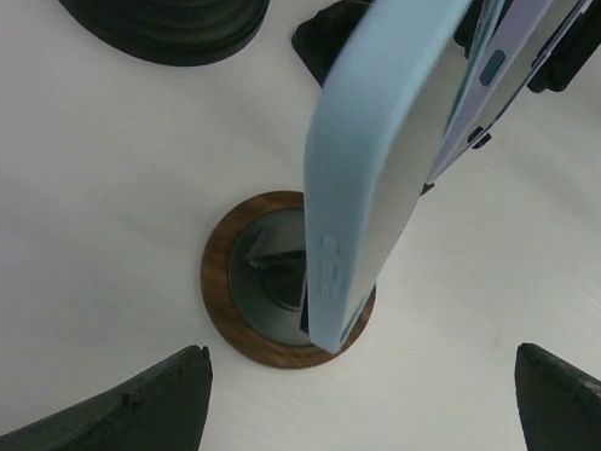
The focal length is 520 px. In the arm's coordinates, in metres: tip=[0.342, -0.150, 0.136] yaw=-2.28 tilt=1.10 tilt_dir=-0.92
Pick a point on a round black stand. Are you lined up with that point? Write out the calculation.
Round black stand: pixel (172, 32)
Spot straight below the gripper: (266, 368)
Gap right in the image ≈ -0.055 m
Gap up in the image ≈ 0.164 m
Image right, in the arm's axes = (cos(yaw), sin(yaw)) = (cos(-2.28), sin(-2.28)) = (-0.651, -0.759)
Image up, in the arm's axes = (-sin(yaw), cos(yaw)) = (0.759, -0.651)
Move = gap right × image right + gap up × image up = -0.055 × (-0.651, -0.759) + 0.164 × (0.759, -0.651) = (0.160, -0.065) m
New position = tip + move = (0.342, -0.150) + (0.160, -0.065) = (0.502, -0.215) m
Length of the move = √(0.160² + (-0.065)²) = 0.173 m
Lined up (within 0.02 m)? 0.173 ≥ 0.02, so no
